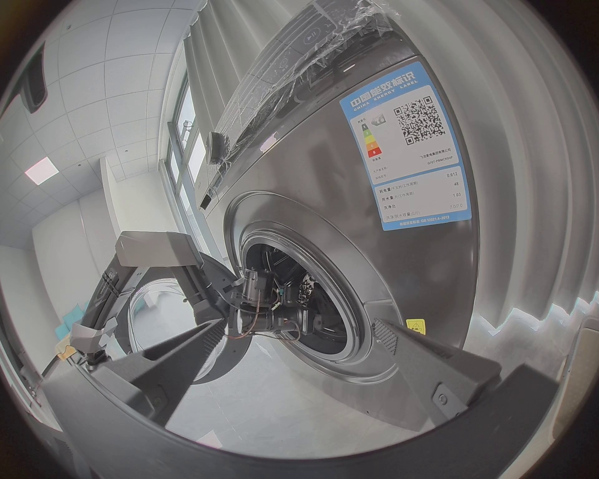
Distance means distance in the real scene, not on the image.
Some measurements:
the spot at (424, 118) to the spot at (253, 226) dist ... 10.7 in
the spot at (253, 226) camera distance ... 11.2 in
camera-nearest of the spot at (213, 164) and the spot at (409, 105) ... the spot at (409, 105)
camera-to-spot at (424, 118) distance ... 2.8 in
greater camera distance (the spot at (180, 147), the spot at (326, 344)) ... the spot at (180, 147)
